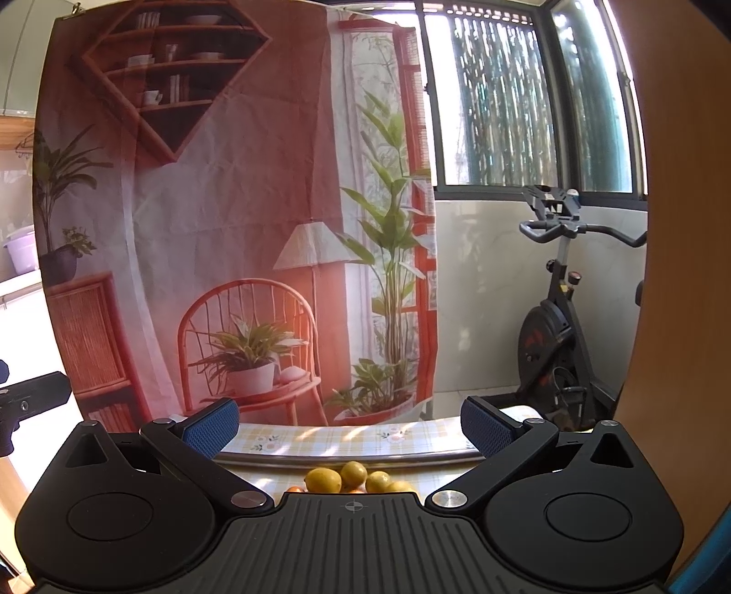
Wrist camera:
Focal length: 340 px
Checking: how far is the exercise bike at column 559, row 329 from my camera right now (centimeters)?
115 centimeters
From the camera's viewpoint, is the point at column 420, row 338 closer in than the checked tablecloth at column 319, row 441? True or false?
false
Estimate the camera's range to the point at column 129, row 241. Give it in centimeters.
69 centimeters
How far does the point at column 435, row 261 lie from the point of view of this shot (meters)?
1.22 meters
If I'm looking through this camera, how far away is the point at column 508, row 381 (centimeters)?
170 centimeters
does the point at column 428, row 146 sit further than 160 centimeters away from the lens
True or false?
false
